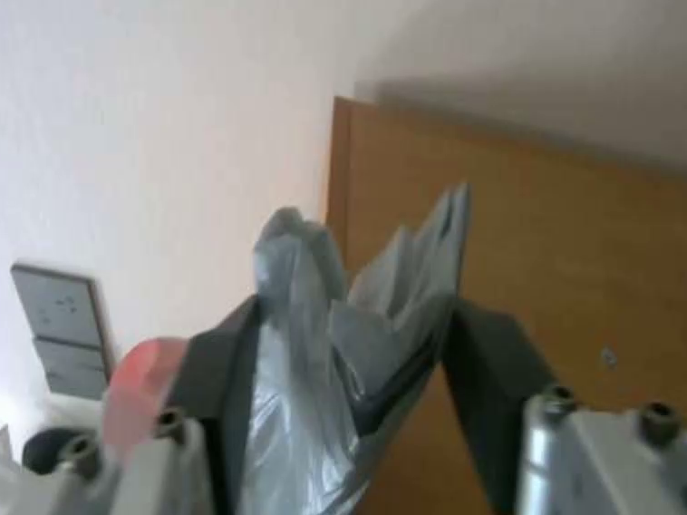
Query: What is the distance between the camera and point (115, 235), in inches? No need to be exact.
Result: 17 in.
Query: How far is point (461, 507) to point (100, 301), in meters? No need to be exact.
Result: 0.44 m.
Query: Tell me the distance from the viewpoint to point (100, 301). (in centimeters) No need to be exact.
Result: 48 cm.
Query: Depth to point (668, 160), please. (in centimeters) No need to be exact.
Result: 38 cm.
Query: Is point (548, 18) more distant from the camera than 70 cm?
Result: Nope.
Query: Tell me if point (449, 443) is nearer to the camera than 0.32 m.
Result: Yep.
